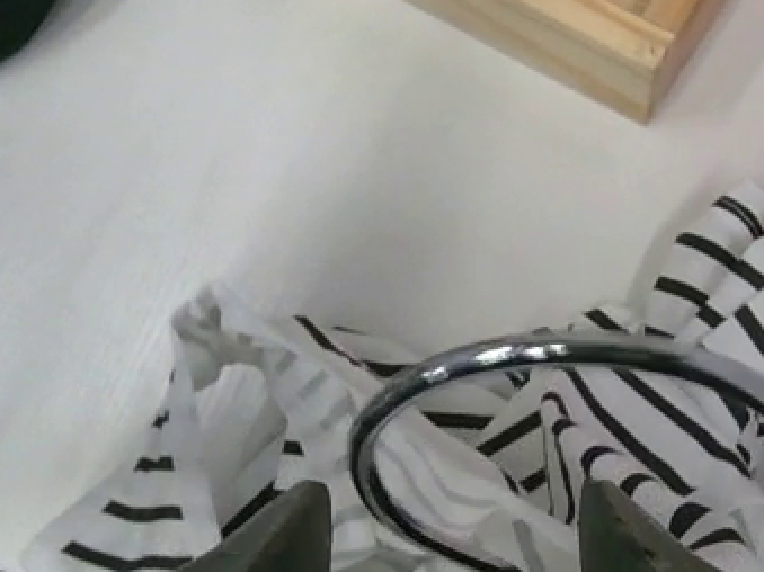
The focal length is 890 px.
Input: Would a rightward sideways sweep of the gripper, in the camera's view, be the direction that could clip the metal hook at (729, 377)?
Output: yes
Input: Hand placement for shoving the metal hook at (729, 377) toward the gripper: right or left side of it, from the camera's view?
Output: right
